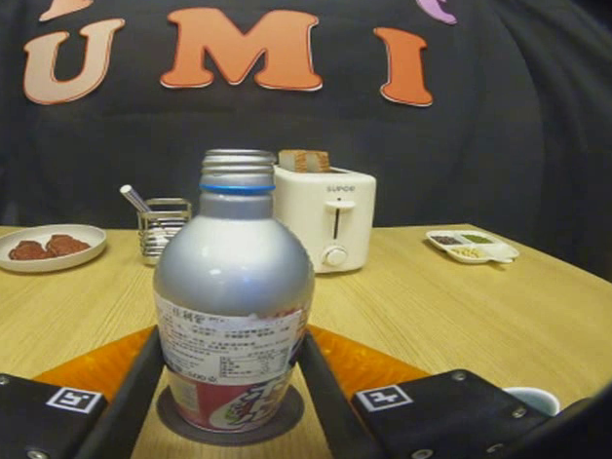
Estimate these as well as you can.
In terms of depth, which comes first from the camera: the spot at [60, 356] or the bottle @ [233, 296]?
bottle @ [233, 296]
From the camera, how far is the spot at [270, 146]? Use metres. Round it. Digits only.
0.73
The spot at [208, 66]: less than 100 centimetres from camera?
Yes.
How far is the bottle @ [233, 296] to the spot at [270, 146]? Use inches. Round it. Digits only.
27
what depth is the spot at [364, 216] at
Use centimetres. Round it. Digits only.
45
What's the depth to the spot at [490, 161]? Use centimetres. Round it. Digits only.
86
